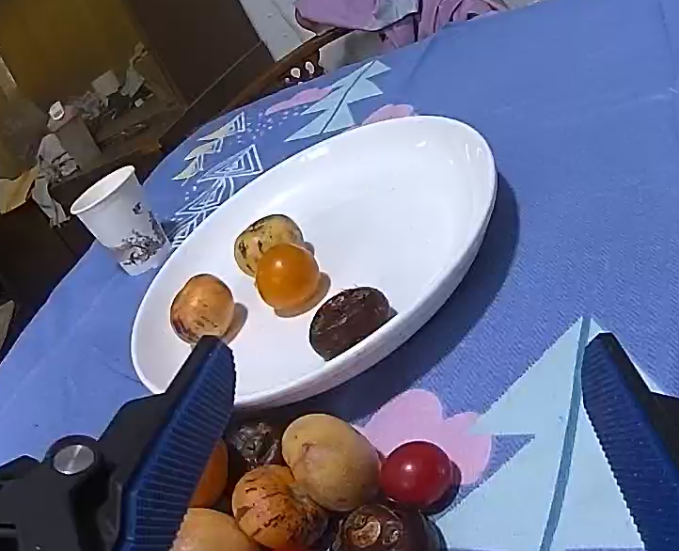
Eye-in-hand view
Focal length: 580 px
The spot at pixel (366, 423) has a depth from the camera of 11 inches.
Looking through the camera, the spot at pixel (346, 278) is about 14 inches away.
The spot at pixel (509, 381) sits 10 inches from the camera.
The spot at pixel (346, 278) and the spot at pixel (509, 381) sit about 5 inches from each other.
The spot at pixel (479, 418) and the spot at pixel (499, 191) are 6 inches apart.
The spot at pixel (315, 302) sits 14 inches from the camera.
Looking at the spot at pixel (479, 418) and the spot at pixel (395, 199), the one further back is the spot at pixel (395, 199).
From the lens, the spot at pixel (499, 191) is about 14 inches away.
